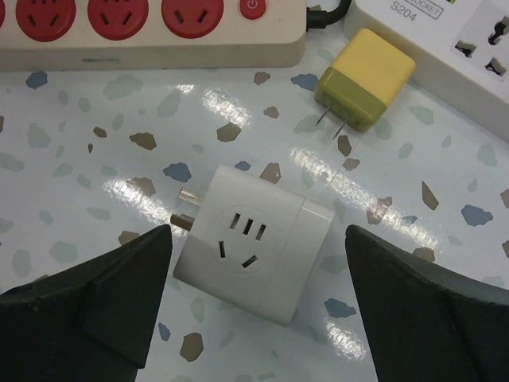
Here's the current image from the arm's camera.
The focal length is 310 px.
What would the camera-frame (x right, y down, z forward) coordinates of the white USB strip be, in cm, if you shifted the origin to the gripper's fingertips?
(10.3, -10.5, 2.0)
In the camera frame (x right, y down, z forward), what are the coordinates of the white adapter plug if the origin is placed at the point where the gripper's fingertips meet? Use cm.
(-0.3, 0.4, -0.7)
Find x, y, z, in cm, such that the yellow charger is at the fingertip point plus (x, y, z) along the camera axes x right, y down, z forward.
(6.0, -8.3, 2.5)
